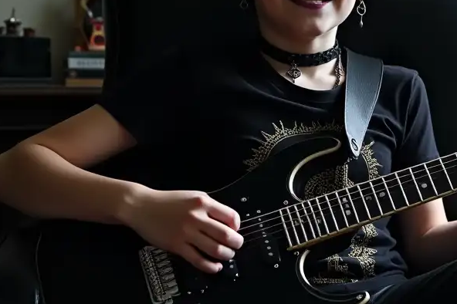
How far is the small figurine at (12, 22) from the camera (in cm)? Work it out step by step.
Endpoints: (13, 7), (14, 36)
Actual span: about 5.9 cm
Span in pixels = sqrt((14 - 13)^2 + (36 - 7)^2) = 29 px
Focal length: about 830 px
Distance from the camera = focal length * actual span / span in pixels = 830 * 5.9 / 29 = 168.9 cm
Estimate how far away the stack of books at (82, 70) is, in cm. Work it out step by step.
Endpoints: (66, 68), (104, 68)
Actual span: about 8.2 cm
Span in pixels = 104 - 66 = 38 px
Distance from the camera = focal length * actual span / span in pixels = 830 * 8.2 / 38 = 179.1 cm
